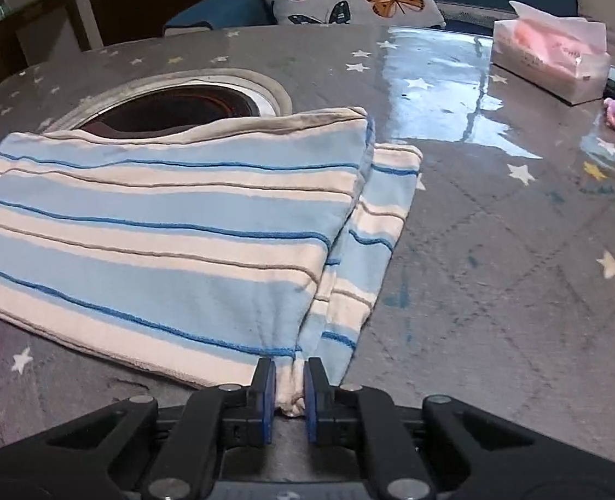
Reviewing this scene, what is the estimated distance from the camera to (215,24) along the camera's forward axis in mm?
1187

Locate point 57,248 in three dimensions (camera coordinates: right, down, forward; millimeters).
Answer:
(-161, -3, 227)

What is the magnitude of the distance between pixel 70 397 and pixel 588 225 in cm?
32.4

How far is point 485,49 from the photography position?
1.468 ft

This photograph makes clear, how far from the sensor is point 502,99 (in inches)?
13.56

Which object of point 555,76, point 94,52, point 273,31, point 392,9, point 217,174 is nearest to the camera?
point 217,174

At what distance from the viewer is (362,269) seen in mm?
206

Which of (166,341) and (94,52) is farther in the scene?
(94,52)

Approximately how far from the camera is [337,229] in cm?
21.2

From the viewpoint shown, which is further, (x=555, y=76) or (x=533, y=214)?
(x=555, y=76)

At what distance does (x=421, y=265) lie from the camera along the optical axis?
0.212 meters

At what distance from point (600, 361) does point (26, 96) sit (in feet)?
2.560

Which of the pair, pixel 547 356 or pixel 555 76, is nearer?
pixel 547 356

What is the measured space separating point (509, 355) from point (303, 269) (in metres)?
0.107

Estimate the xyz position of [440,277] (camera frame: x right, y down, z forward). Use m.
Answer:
(0.070, 0.014, 0.206)

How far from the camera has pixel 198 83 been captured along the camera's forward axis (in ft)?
1.390

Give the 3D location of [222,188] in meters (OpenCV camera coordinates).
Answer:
(-0.051, -0.038, 0.242)

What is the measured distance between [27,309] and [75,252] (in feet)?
0.154

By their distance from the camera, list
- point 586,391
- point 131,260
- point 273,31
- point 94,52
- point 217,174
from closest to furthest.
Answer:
point 586,391 < point 131,260 < point 217,174 < point 273,31 < point 94,52

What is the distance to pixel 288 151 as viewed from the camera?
0.836 ft

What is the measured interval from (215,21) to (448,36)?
3.238ft

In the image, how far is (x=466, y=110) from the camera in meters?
0.328

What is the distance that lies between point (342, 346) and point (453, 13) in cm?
178.6
